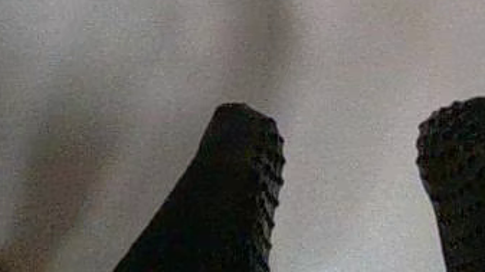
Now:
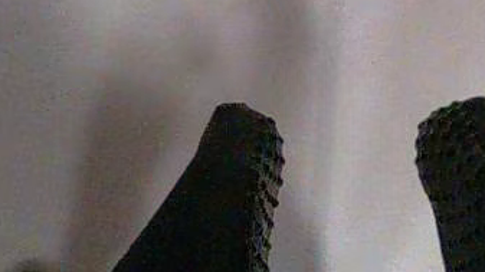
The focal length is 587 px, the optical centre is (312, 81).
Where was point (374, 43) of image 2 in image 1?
[321, 9]
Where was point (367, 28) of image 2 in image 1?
out of view
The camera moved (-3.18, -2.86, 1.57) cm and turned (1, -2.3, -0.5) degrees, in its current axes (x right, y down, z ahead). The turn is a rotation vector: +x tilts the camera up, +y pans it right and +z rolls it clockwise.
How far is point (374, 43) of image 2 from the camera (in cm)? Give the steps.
Same point in image 1: (321, 9)
Lens distortion: small
Corrected for the turn = (321, 9) rotated by (-1, 2.3, 0.5) degrees = (345, 19)
Disparity in x = 345 - 374 = -29 px
Pixels from centre = 345 - 312 = 33 px
Depth = (focal length * move right - pixels from centre * move ahead) / disparity = (587 * (-3.18) - 33 * 1.57) / (-29) = (-1866.66 - 51.81) / (-29) = -1918.47 / (-29) = 66.2 cm
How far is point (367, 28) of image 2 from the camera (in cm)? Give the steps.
Same point in image 1: out of view, so can't triangulate
Depth by eye ~ 66.1 cm
